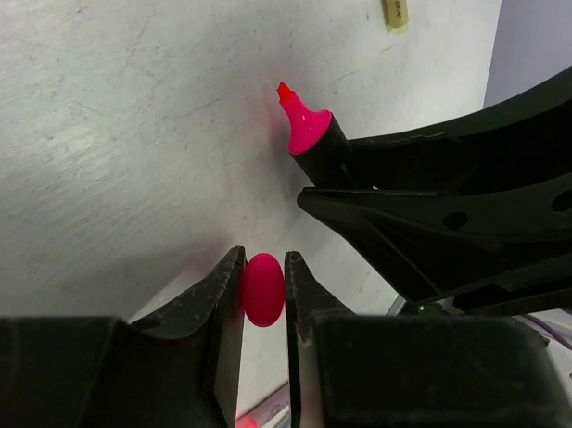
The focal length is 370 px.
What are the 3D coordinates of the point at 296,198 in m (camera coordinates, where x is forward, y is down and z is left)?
(0.201, -0.008, -0.006)

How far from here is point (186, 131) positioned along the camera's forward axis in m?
0.132

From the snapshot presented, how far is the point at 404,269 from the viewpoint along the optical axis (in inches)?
6.74

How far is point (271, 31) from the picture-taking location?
0.150 metres

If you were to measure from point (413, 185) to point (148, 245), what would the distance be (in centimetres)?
12.8

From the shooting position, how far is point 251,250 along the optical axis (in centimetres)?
18.2

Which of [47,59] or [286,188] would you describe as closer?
[47,59]

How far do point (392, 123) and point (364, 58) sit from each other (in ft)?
0.235

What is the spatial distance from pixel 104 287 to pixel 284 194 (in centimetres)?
9.8

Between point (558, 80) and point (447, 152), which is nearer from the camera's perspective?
point (558, 80)

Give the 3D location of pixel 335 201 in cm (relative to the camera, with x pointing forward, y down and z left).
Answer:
(16.7, -0.6, -2.2)

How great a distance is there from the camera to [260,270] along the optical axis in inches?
4.95

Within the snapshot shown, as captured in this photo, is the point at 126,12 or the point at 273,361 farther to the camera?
the point at 126,12

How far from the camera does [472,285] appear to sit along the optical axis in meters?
0.140

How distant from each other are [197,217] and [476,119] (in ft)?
0.404

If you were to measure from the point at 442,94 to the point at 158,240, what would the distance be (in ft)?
1.043

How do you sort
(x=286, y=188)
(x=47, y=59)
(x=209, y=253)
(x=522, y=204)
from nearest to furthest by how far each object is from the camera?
(x=47, y=59)
(x=522, y=204)
(x=209, y=253)
(x=286, y=188)

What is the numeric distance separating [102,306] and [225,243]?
58 mm

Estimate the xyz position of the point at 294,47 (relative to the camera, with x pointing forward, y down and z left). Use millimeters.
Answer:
(165, -75, -4)

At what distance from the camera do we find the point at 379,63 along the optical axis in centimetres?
23.2

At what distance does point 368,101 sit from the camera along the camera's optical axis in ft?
0.770

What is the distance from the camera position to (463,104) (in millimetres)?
417

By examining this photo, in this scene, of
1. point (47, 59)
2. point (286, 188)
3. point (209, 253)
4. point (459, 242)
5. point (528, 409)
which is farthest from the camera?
point (286, 188)
